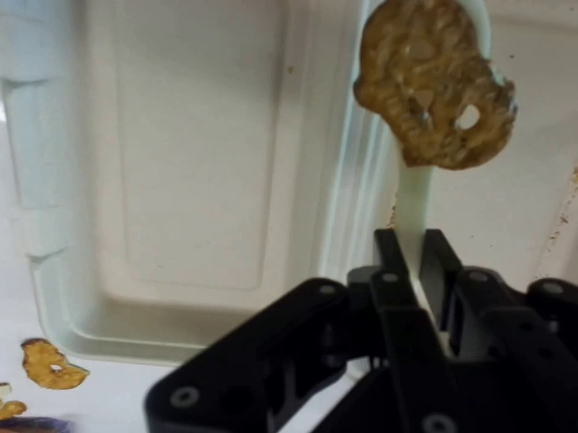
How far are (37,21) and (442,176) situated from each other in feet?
0.67

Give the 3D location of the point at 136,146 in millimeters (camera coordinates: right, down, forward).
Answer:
(-77, -36, 233)

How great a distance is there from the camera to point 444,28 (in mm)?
127

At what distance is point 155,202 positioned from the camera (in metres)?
0.24

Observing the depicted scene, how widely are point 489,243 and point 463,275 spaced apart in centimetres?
14.5

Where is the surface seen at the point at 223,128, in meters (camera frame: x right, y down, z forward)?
(-0.033, -0.044, 0.228)

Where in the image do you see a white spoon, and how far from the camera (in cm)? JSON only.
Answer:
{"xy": [413, 204], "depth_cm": 15.9}

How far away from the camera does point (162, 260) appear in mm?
260

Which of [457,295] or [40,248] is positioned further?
[40,248]

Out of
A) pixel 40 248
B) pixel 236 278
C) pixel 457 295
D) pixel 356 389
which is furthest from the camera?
pixel 236 278

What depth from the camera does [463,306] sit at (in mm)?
115

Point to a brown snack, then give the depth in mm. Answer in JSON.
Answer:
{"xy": [443, 77], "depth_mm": 132}

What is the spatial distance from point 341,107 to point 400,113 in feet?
0.28

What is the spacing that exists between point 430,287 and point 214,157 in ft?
0.44

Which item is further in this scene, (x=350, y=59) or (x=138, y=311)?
(x=138, y=311)

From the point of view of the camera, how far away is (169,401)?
8.4 centimetres

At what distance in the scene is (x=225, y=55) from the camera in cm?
21.4

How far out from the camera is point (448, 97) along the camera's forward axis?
0.439 ft

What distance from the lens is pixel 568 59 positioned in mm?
209
